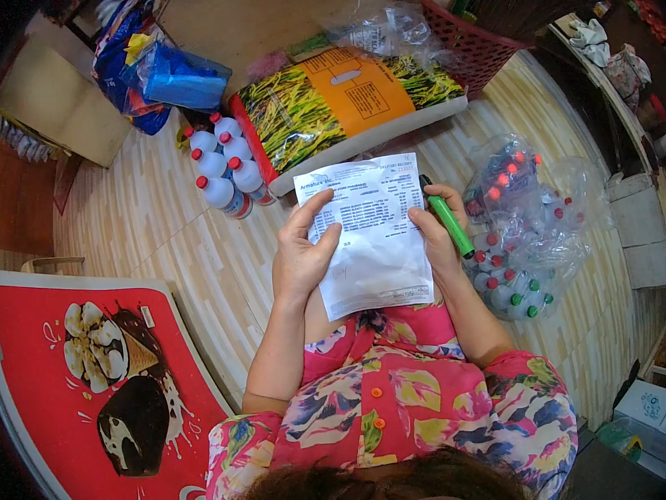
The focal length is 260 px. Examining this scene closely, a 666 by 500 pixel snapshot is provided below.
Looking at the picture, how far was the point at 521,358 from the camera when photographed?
24.3 cm

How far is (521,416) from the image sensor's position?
156mm

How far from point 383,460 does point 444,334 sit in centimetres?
24.0

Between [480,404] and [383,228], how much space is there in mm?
254

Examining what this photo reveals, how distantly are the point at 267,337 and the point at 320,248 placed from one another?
0.147m

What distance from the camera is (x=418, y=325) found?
1.218ft

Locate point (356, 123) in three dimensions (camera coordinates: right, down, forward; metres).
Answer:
(0.053, -0.298, 0.550)

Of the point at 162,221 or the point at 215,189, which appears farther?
the point at 162,221

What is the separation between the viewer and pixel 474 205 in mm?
683

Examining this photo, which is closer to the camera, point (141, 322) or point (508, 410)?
point (508, 410)

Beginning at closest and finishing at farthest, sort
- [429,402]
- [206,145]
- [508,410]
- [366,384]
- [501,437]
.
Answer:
[501,437]
[508,410]
[429,402]
[366,384]
[206,145]

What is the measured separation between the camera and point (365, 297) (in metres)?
0.372

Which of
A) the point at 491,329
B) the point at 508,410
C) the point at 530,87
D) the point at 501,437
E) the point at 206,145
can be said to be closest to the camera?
the point at 501,437

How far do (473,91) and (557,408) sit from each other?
0.966 meters

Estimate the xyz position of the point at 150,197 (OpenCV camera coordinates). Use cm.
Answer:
(-76.9, -21.5, 85.5)

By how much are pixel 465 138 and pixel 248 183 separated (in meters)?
0.747

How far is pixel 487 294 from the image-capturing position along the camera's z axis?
61.9 cm

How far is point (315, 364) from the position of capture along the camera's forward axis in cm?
37.9

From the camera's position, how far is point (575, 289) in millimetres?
666

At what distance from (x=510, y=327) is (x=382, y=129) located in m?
0.751

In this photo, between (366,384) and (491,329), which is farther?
(491,329)

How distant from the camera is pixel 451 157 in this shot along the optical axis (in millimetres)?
758

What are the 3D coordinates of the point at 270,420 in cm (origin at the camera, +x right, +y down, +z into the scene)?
(-8.6, 22.3, 27.5)
